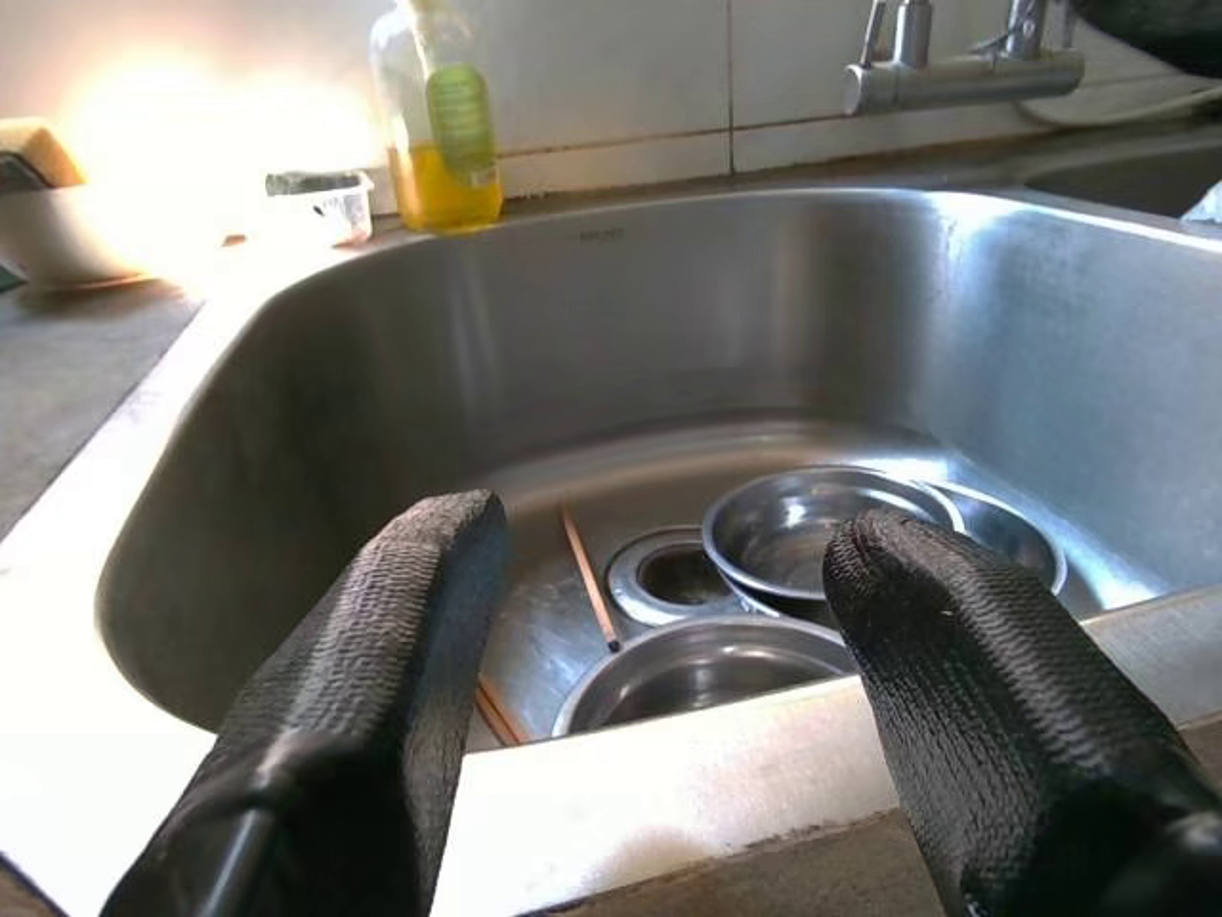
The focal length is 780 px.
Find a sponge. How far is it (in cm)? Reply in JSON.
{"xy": [35, 163], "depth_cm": 39.5}
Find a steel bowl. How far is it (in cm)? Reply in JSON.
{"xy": [770, 530], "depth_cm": 48.9}
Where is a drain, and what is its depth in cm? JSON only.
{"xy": [663, 581], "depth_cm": 50.1}
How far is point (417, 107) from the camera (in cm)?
47.5
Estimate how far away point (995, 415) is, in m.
0.49
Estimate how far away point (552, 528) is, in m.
0.54
